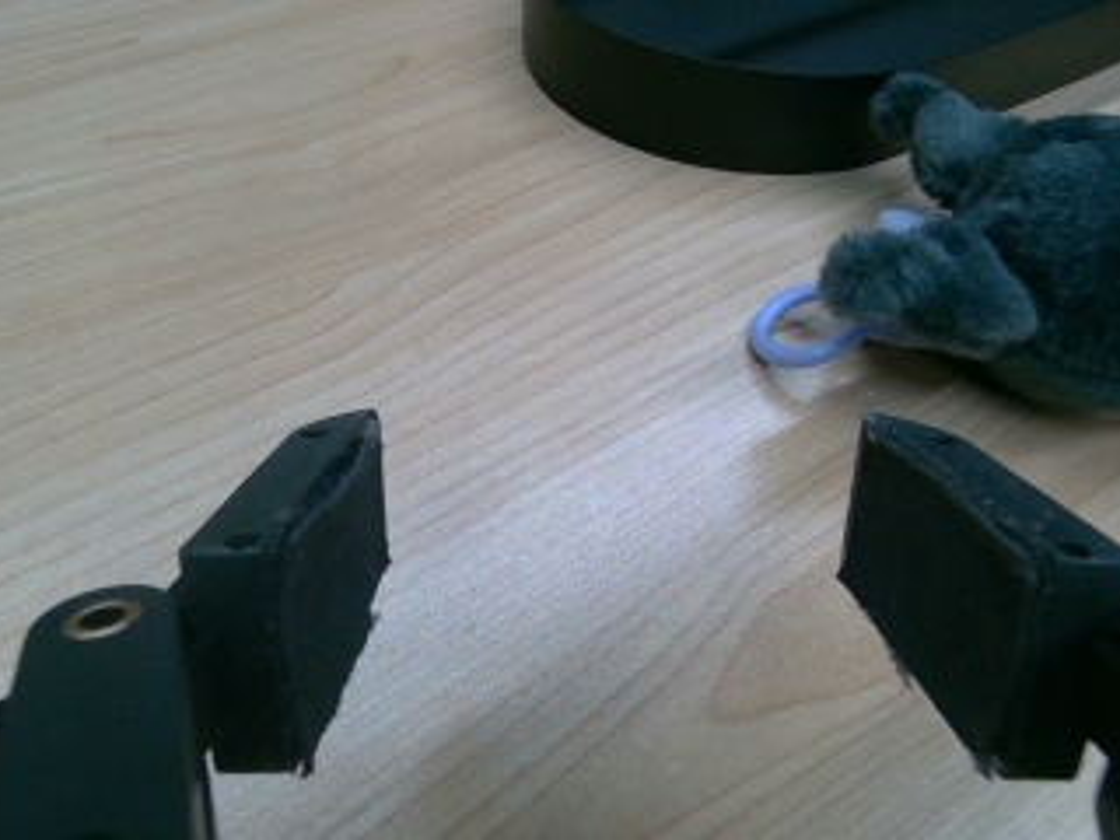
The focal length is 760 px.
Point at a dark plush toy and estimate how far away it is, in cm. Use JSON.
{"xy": [1097, 264], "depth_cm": 14.0}
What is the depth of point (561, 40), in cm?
22.4
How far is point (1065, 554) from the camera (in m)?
0.07
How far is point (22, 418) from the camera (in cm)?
15.8
